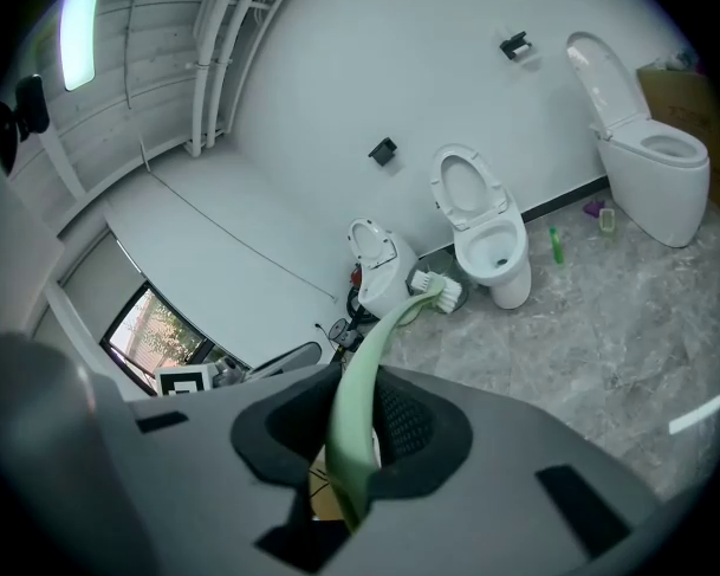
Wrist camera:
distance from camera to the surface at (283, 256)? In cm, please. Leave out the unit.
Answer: 163.4
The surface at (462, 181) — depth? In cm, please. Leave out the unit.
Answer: 82.7
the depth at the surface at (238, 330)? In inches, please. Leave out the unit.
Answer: 49.1
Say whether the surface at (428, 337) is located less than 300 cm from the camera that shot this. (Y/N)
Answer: Y
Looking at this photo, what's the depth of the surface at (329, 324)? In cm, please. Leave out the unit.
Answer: 174.5
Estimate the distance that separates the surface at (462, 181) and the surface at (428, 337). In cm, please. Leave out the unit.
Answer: 98.5
